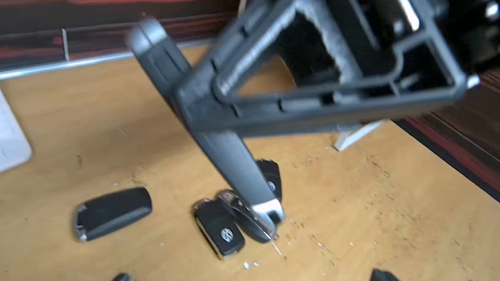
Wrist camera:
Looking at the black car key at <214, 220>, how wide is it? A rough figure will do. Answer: 36 millimeters.
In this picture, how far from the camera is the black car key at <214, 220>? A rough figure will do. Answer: 330 millimeters.
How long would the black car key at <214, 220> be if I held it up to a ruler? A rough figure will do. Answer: 64 millimeters.
